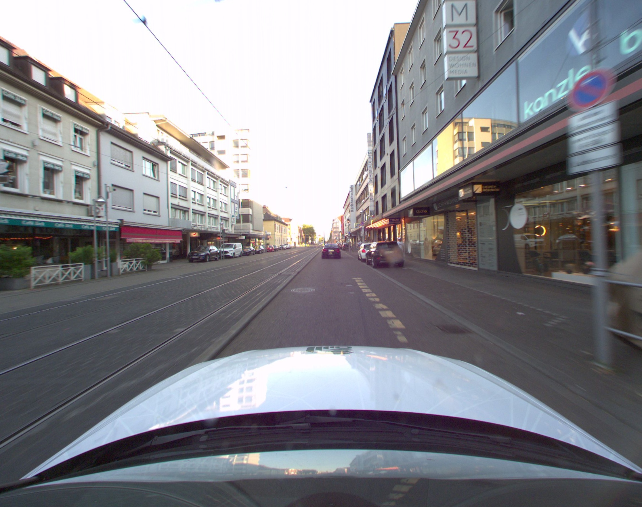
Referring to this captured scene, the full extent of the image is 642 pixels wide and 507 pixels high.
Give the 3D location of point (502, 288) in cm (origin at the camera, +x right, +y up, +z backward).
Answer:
(535, -100, -818)

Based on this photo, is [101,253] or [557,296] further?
[101,253]

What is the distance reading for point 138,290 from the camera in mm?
10026

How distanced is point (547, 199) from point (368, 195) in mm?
33391

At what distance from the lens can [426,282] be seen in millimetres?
10001

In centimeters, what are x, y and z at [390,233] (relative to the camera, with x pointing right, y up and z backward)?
(776, 224, -3053)

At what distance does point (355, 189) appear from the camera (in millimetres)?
64792

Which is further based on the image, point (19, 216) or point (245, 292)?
point (19, 216)

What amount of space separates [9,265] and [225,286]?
9737mm

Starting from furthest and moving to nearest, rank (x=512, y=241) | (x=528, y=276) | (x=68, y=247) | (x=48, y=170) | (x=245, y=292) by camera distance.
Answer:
(x=68, y=247) → (x=48, y=170) → (x=512, y=241) → (x=528, y=276) → (x=245, y=292)

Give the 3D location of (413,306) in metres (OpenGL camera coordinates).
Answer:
(2.21, -1.24, -6.65)

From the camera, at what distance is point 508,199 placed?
991 centimetres

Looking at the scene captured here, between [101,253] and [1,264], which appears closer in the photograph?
[1,264]

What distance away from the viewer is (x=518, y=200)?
10.6 meters

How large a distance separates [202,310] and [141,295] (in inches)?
148

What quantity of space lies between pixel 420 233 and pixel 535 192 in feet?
32.3

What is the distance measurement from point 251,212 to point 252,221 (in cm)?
200

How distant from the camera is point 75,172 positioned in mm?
18125

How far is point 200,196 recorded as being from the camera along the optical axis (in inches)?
1487

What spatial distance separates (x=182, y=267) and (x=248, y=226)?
122 ft

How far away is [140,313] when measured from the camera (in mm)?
6312

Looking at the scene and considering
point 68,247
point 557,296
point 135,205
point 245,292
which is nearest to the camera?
point 557,296

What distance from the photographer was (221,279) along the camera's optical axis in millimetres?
11953
